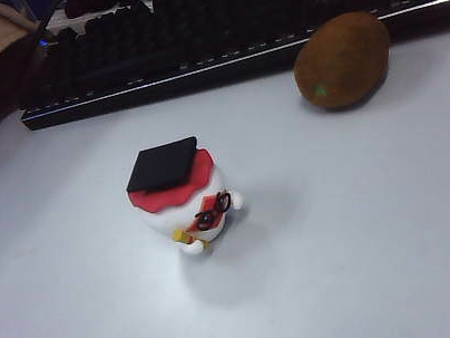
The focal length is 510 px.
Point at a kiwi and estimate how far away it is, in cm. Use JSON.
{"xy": [341, 59], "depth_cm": 32.8}
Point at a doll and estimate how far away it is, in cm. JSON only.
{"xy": [182, 192], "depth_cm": 26.9}
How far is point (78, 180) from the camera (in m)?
0.408
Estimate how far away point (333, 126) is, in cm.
34.3
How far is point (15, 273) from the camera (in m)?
0.349
